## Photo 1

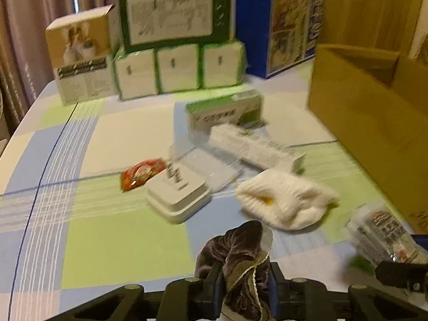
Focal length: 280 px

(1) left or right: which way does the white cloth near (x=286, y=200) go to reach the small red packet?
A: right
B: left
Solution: B
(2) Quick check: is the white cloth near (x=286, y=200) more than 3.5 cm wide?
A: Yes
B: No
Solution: A
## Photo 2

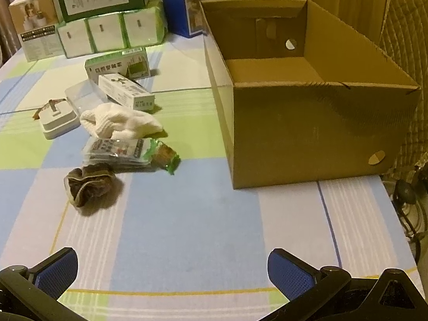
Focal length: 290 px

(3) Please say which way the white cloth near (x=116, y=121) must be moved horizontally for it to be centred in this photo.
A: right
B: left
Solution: A
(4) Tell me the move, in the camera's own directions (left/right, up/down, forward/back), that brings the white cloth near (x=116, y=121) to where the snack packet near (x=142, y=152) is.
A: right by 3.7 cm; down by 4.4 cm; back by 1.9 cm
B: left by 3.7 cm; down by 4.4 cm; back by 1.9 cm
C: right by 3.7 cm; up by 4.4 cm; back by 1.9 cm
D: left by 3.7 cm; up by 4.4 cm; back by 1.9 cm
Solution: A
